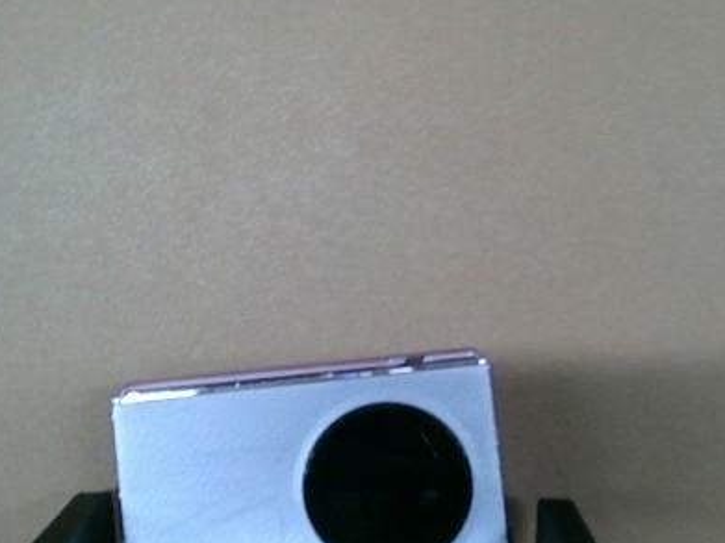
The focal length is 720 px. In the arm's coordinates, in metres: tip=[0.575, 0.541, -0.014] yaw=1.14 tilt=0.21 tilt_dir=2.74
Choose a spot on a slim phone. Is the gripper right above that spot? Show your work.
Slim phone: pixel (319, 540)
Going straight down, the gripper lands at: (331, 515)
Offset right in the picture: about -0.001 m
Offset up in the picture: about 0.004 m
Picture right, in the arm's axes = (cos(yaw), sin(yaw)) = (cos(1.14), sin(1.14)) = (0.418, 0.909)
Picture up, in the arm's axes = (-sin(yaw), cos(yaw)) = (-0.909, 0.418)
Move = offset right * picture right + offset up * picture up = -0.001 * (0.418, 0.909) + 0.004 * (-0.909, 0.418) = (-0.004, 0.001) m
Target = tip + move = (0.575, 0.541) + (-0.004, 0.001) = (0.571, 0.542) m
Length of the move = sqrt((-0.004)^2 + 0.001^2) = 0.004 m
Lined up (within 0.02 m)? 0.004 < 0.02, so yes
